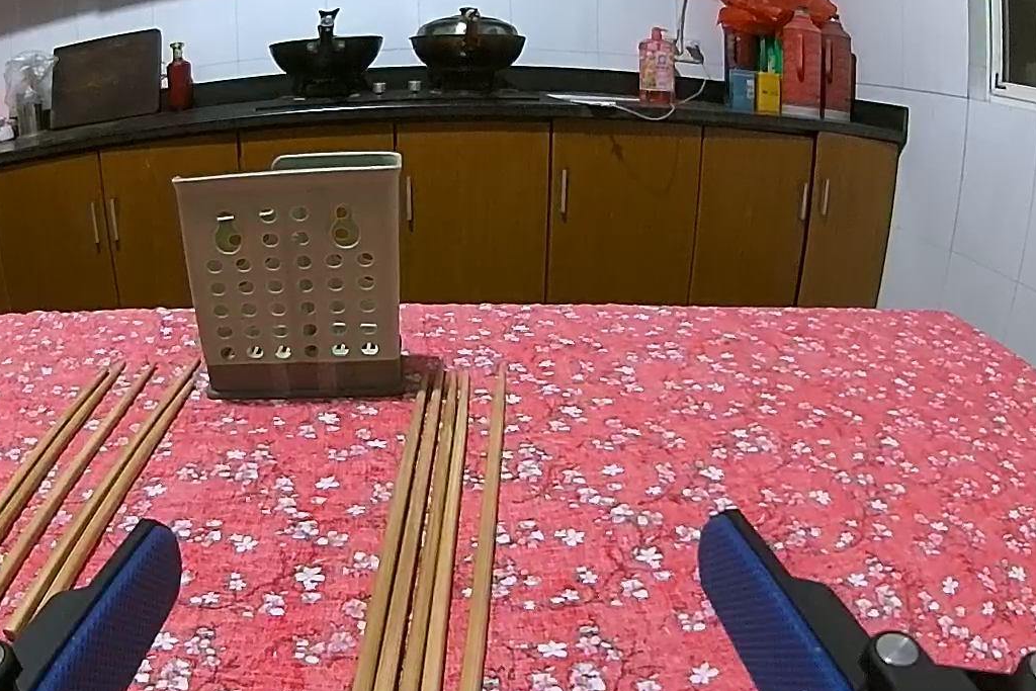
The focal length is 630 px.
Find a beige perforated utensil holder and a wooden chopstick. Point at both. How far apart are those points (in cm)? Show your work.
Beige perforated utensil holder: pixel (292, 248), depth ≈ 35.2 cm
Wooden chopstick: pixel (90, 394), depth ≈ 38.6 cm
Gap across the image ≈ 18.3 cm
Depth gap = 38.6 - 35.2 = 3.4 cm
Distance = √(gap across the image² + depth gap²) = √(18.3² + 3.4²) = 18.6 cm
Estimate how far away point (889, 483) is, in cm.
28.1
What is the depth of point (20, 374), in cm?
41.0
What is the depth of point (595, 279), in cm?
161.1
